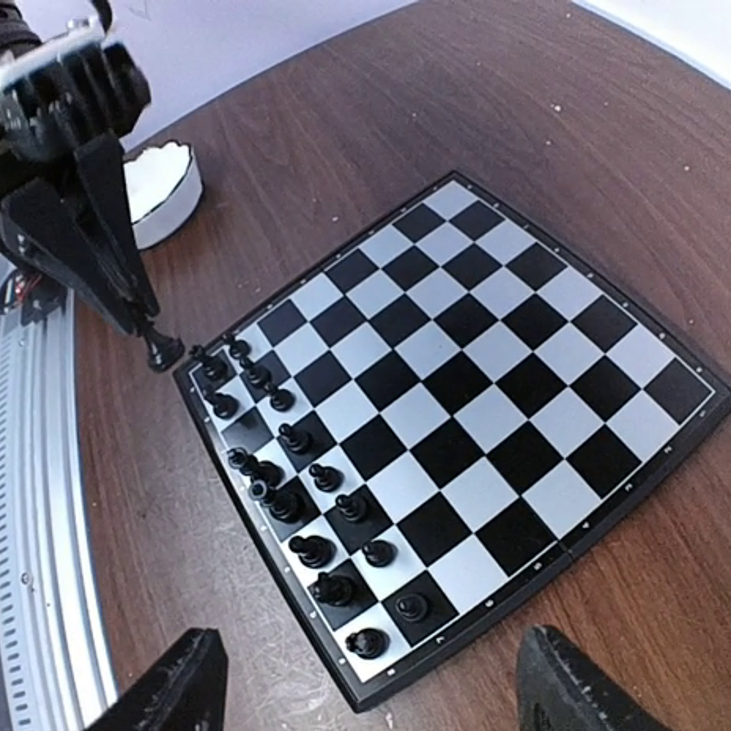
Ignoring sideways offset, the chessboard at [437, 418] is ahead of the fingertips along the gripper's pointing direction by 0.21 m.
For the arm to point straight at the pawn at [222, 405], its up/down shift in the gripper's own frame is 0.08 m down.
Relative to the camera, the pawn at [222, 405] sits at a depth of 0.36 m.
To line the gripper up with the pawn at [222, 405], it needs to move 0.10 m to the left.
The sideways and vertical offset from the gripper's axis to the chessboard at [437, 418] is 0.04 m to the right and 0.06 m down.
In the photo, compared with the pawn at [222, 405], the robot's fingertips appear lower.
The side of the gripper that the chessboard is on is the right.
